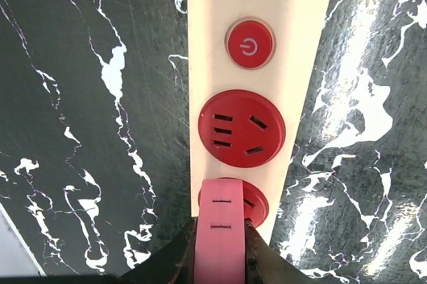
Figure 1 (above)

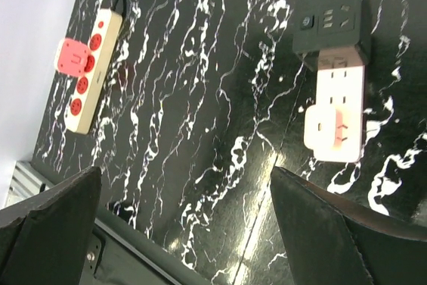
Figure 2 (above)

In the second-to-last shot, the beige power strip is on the right.
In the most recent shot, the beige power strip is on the left.
